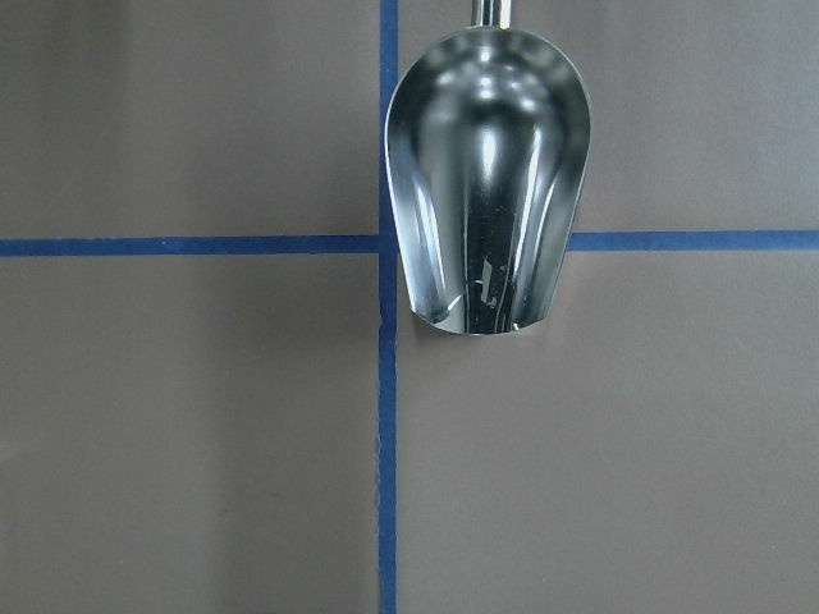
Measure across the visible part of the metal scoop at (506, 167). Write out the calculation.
Physical size ≈ 9.6 cm
Edge pixels: (384, 167), (585, 167)
Size in the image = 585 − 384 = 201 px
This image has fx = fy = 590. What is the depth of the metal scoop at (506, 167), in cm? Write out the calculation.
Distance from the camera = focal length × physical size ÷ size in the image = 590 × 9.6 ÷ 201 = 28.2 cm
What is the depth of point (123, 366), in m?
0.337
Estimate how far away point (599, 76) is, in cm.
31.6
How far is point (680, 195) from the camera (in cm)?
31.3
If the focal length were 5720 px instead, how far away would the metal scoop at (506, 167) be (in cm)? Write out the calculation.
Distance from the camera = focal length × physical size ÷ size in the image = 5720 × 9.6 ÷ 201 = 273.2 cm
